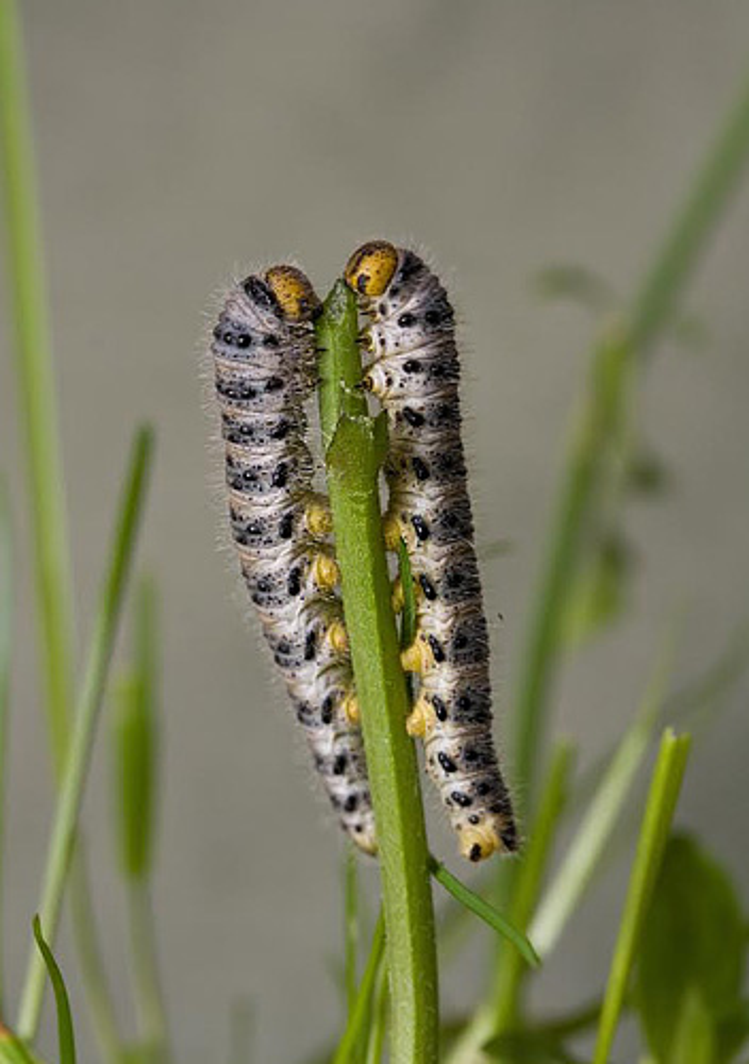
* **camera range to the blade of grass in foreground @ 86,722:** 0.15 m
